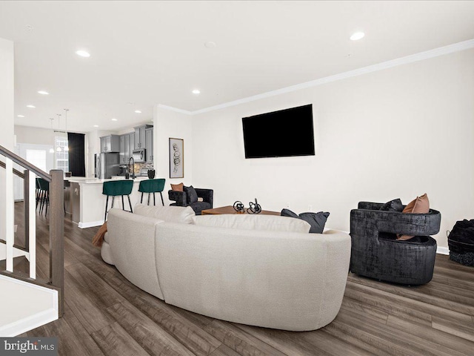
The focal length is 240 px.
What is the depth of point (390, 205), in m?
2.695
